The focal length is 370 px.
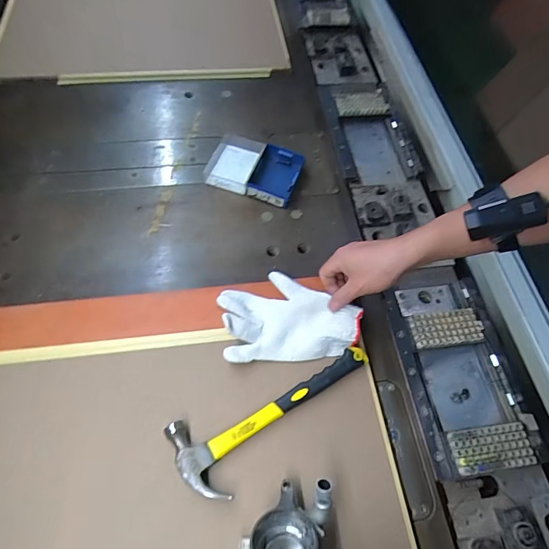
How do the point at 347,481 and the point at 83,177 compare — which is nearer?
the point at 347,481

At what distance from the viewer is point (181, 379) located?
0.499m

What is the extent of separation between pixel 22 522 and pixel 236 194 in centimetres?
54.3

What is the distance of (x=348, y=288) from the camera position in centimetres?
50.1

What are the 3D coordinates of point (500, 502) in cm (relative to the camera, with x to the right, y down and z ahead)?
(29.2, 29.5, 48.0)

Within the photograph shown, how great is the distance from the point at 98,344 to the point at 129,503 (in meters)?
0.202

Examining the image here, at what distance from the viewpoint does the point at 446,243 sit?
1.428 feet

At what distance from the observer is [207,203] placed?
657mm

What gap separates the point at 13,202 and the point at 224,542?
616 millimetres

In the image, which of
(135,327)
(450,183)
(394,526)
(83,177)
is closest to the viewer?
(394,526)

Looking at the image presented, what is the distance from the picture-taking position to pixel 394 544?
42.3 cm

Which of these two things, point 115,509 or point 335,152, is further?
point 335,152

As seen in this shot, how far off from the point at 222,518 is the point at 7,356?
34.9 centimetres

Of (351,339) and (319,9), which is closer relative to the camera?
(351,339)

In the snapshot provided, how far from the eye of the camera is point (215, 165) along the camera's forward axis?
67.7 cm

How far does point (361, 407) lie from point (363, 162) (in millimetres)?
477

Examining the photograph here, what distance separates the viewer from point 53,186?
2.150 ft

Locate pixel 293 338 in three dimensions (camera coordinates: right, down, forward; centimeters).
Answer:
(2.6, 8.9, 51.7)

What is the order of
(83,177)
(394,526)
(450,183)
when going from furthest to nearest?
(450,183) > (83,177) > (394,526)

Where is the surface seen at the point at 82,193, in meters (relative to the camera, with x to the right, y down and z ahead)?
(-0.340, -0.143, 0.656)

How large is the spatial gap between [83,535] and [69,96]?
77.7cm

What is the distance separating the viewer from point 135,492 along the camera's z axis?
1.482 ft

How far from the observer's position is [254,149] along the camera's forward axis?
0.709 m
